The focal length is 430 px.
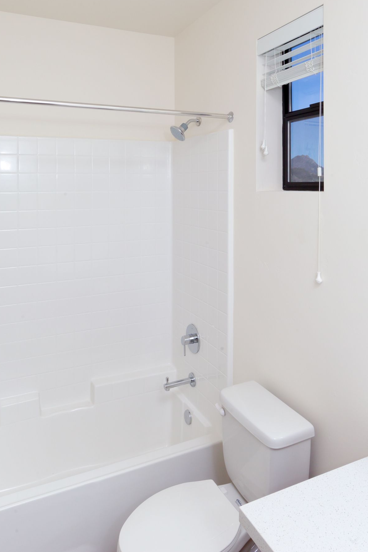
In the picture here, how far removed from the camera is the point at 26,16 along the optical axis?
224 cm

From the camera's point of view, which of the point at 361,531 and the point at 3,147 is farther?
the point at 3,147

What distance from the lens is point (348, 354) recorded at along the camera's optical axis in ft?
4.69

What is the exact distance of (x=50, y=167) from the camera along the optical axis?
236 centimetres

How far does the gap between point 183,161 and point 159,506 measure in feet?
5.77

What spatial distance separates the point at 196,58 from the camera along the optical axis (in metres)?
2.33

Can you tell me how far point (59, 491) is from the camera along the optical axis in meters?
1.79

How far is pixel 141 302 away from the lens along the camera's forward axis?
107 inches

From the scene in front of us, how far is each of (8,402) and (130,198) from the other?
1333 mm

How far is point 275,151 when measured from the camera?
72.2 inches

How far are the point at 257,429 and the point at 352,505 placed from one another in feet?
1.53

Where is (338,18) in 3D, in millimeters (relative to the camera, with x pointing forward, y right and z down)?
(1334, 500, -833)

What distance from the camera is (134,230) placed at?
8.66 feet

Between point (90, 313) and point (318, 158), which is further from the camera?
point (90, 313)

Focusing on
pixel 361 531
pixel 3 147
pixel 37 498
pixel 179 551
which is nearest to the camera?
pixel 361 531

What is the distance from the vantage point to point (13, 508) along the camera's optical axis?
1727 millimetres

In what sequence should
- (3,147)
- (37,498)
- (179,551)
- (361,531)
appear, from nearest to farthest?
(361,531) → (179,551) → (37,498) → (3,147)

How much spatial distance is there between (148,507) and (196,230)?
1.36 m

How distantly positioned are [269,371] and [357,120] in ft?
3.47

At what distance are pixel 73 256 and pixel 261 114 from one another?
1331 millimetres

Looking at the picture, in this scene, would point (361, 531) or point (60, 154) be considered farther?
point (60, 154)

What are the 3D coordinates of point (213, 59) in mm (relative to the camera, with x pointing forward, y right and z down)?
(2139, 150, -1114)

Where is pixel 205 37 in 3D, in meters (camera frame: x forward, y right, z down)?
(2.20, 0.11, -1.27)
